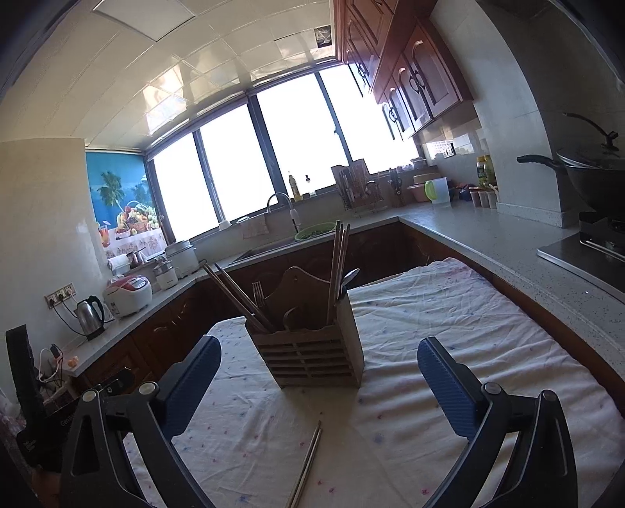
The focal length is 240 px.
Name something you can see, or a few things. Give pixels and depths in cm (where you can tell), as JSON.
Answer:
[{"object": "spoon", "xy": [348, 279], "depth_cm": 32.9}, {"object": "wok", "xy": [594, 176]}, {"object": "slatted wooden utensil holder", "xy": [313, 356], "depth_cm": 32.4}, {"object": "fork", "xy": [259, 293], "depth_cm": 38.8}, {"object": "flowered tablecloth", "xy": [449, 332], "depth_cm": 35.8}]

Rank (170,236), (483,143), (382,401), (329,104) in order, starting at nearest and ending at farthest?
(382,401), (483,143), (329,104), (170,236)

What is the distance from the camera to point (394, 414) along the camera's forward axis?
25.4cm

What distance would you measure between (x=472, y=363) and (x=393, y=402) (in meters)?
0.128

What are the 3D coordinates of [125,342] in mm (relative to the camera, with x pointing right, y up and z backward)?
(-934, -364, -857)

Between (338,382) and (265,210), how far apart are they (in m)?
1.938

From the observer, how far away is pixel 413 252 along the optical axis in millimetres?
1199

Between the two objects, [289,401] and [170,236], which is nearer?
[289,401]

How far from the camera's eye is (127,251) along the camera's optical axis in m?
1.629

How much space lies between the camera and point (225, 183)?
209.8cm

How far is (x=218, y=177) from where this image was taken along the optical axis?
6.843 ft

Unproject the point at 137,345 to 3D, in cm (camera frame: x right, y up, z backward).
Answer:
(-91.6, -39.4, -92.6)

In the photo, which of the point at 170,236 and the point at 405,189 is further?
the point at 170,236

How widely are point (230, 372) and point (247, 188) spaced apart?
77.10 inches

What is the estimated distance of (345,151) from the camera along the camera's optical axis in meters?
1.906

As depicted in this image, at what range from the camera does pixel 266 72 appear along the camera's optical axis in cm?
160.2

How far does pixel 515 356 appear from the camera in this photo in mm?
238

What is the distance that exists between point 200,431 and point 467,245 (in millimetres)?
717
